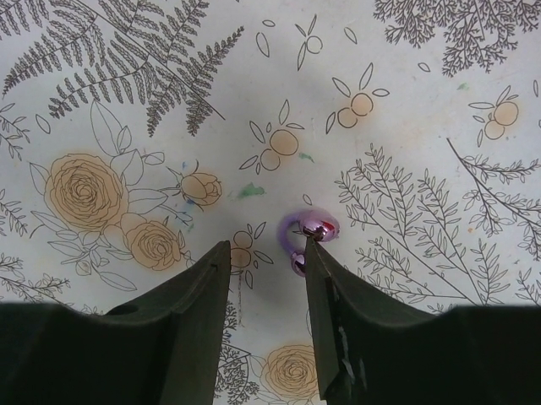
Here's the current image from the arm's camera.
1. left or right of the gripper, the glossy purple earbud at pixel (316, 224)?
With the gripper as reference, the glossy purple earbud at pixel (316, 224) sits to the right.
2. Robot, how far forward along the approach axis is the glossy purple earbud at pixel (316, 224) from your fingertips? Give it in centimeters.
In the pointing direction, the distance still to close between the jaws and the glossy purple earbud at pixel (316, 224) is 1.3 centimeters.
